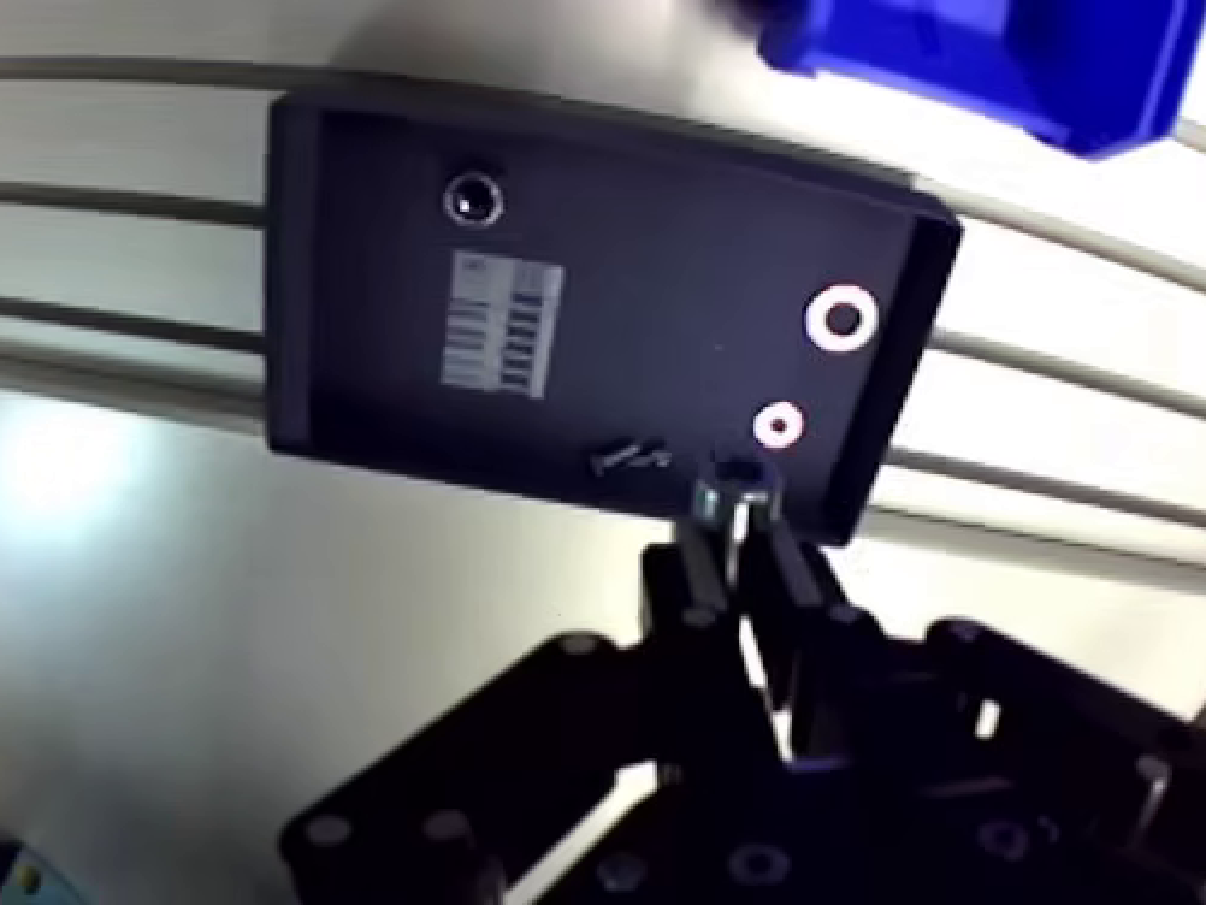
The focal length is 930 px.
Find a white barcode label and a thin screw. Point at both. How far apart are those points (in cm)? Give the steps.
White barcode label: at (504, 316), depth ≈ 30.6 cm
Thin screw: at (624, 451), depth ≈ 32.7 cm
Offset across the image ≈ 6.1 cm
Depth offset = 32.7 - 30.6 = 2.1 cm
Total distance = √(offset across the image² + depth offset²) = √(6.1² + 2.1²) = 6.5 cm
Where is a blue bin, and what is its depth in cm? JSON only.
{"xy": [980, 63], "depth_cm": 23.4}
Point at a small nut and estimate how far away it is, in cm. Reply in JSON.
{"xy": [776, 427], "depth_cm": 32.1}
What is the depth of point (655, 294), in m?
0.298
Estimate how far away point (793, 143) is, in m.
0.273
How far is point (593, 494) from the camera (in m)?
0.322
